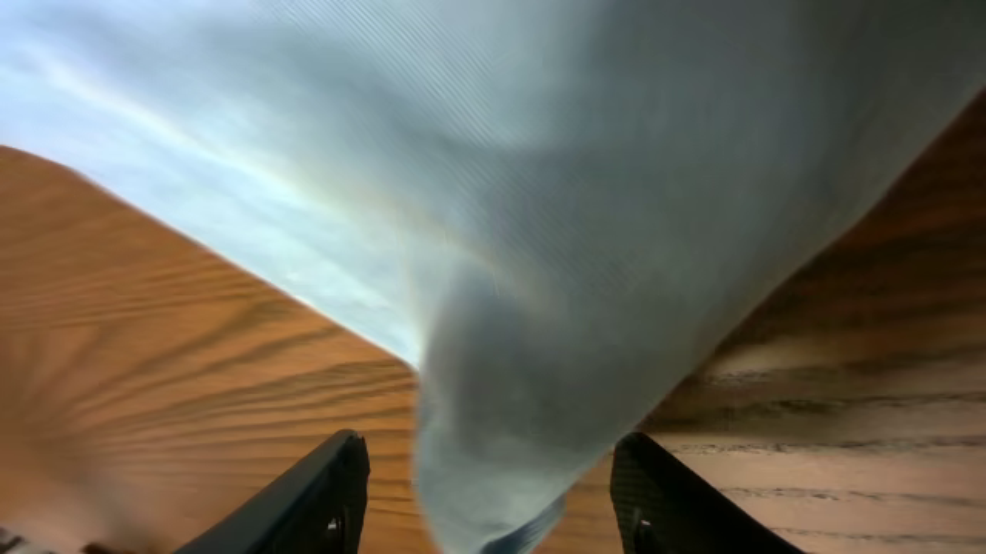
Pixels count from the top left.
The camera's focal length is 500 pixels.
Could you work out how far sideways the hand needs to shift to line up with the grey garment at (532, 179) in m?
0.008 m to the right
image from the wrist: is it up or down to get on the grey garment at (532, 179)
up
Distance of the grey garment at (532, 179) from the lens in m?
0.093 m
